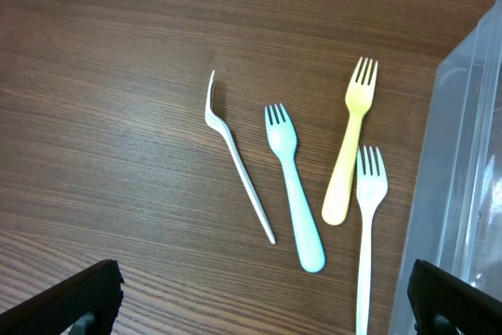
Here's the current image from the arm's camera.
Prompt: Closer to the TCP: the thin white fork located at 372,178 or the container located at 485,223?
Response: the thin white fork

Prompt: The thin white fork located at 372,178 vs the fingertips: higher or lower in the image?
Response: higher

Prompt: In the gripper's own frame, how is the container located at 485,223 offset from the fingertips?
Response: 7.8 inches right, then 3.6 inches down, then 5.9 inches forward

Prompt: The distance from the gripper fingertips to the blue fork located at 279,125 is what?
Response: 7.7 inches

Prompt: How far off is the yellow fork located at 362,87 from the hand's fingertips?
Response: 9.5 inches

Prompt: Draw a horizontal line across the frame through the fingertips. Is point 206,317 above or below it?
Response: below

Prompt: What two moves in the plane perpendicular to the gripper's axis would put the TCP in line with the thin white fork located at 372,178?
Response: 3.7 inches right, then 2.1 inches down

